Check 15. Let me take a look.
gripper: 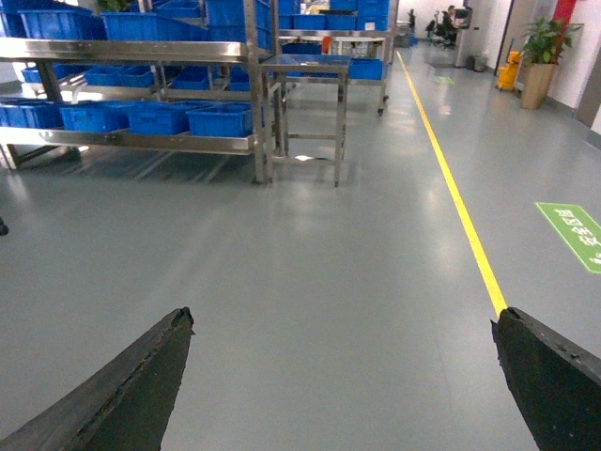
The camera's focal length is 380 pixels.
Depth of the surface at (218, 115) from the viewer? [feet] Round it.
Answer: 8 ft
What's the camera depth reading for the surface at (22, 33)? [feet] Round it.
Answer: 8 ft
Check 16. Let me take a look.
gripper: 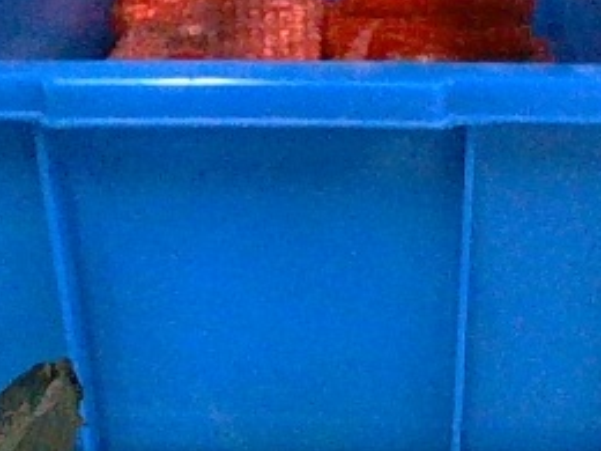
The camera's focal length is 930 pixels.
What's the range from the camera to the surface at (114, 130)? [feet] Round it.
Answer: 1 ft
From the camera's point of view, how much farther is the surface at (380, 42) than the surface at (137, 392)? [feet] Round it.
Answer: 1 ft
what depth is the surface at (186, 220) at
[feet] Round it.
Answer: 1 ft
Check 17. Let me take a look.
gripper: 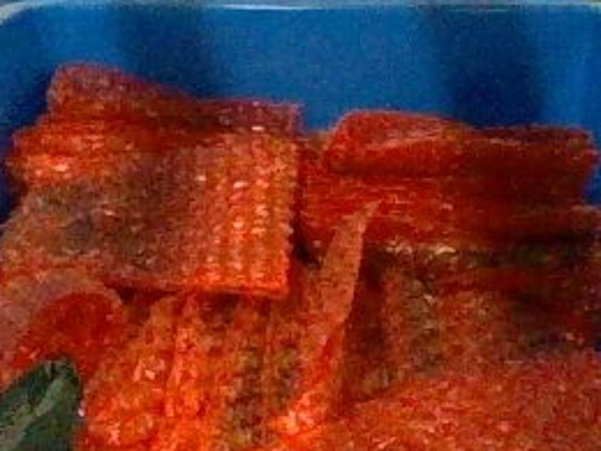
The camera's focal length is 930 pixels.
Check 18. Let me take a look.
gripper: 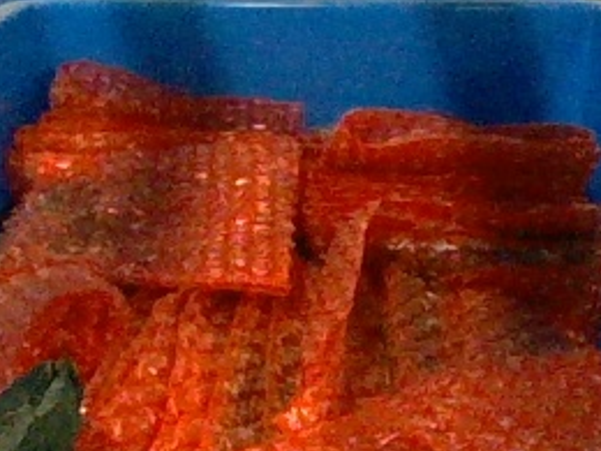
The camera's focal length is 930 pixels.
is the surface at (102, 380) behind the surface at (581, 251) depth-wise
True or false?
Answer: false
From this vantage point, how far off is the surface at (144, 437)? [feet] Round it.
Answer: 1 ft
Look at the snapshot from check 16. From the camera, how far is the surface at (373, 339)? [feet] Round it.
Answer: 1 ft
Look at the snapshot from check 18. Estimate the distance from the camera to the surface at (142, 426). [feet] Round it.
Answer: 1 ft
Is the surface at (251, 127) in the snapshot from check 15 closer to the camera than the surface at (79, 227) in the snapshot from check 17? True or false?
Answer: false
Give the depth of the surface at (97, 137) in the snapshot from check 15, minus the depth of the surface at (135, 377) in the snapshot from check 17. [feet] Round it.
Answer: 7 ft
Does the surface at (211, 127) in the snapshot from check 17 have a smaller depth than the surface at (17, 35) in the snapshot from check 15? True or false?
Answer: true
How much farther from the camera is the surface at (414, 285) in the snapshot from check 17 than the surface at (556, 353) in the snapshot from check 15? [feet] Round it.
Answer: 1 ft
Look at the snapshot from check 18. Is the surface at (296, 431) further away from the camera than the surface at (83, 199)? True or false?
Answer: false
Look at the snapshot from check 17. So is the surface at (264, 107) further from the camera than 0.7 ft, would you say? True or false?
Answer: true
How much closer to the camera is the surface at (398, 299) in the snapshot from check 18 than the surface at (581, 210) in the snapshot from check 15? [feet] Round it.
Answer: 6 ft
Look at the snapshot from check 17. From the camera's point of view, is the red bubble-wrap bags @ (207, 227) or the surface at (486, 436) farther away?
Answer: the red bubble-wrap bags @ (207, 227)
